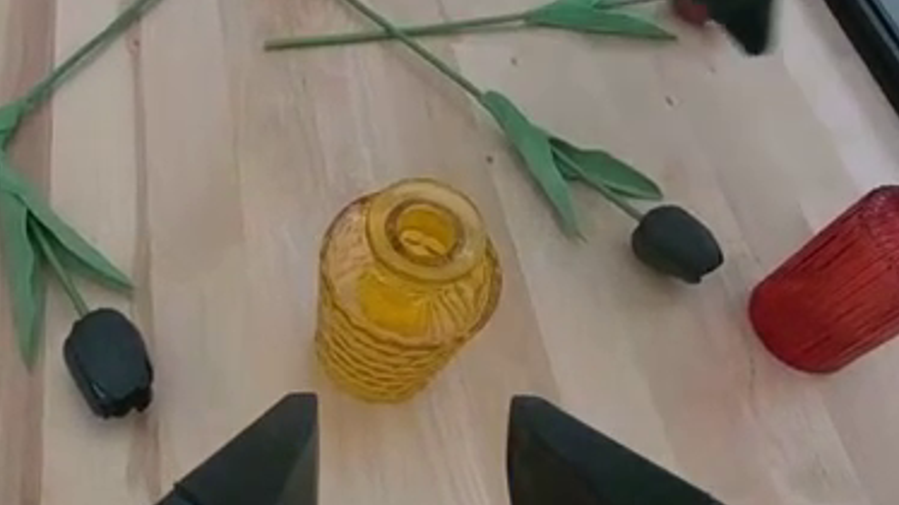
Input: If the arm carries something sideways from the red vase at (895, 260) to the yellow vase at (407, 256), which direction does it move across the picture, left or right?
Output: left
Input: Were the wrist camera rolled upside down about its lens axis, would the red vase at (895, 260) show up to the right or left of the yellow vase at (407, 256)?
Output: left
